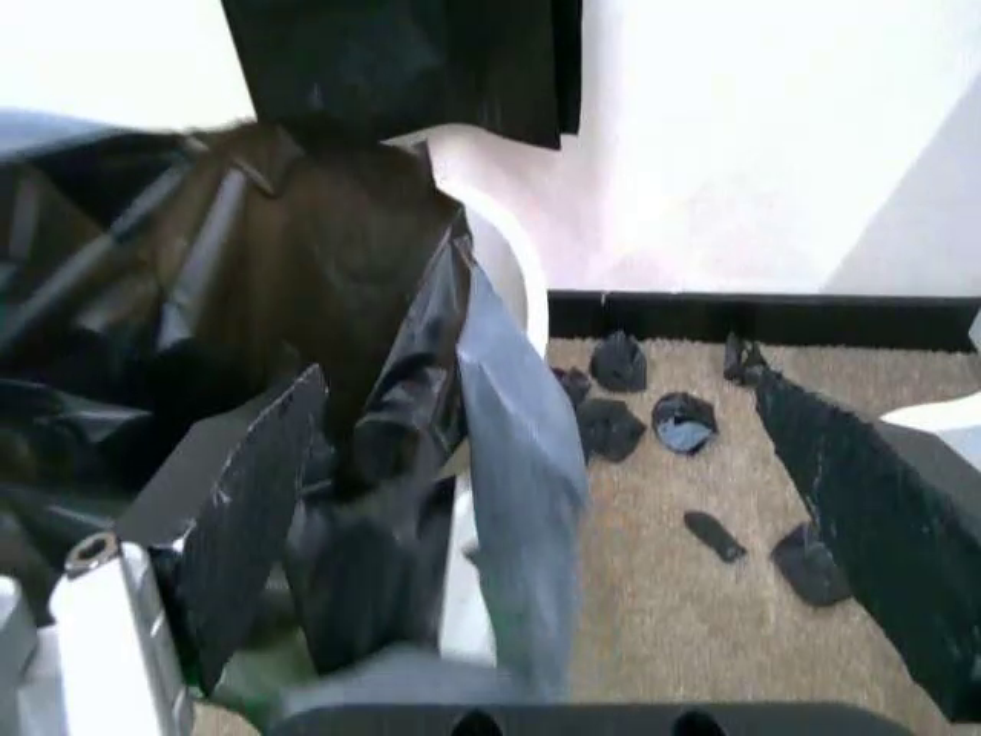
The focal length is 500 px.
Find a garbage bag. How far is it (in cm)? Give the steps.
Position in the image: (383, 69)
Opposite edges: (244, 74), (580, 74)
Apparent size = 580 - 244 = 336 px
True size ~ 30.4 cm
Distance = focal length * true size / apparent size = 500 * 30.4 / 336 = 45.2 cm
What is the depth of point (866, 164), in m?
0.47
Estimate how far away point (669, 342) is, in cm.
60.5
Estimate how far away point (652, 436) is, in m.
0.53
